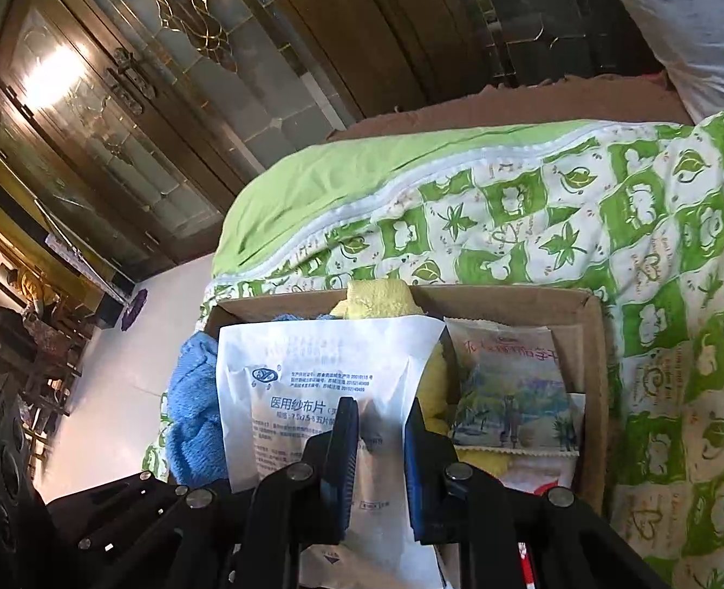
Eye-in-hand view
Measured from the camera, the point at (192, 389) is 0.182 meters away.
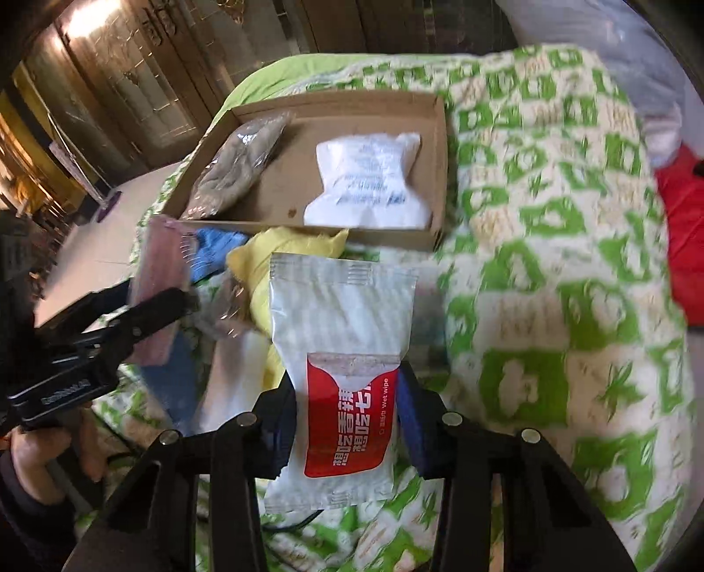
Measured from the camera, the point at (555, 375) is 0.088 meters away.
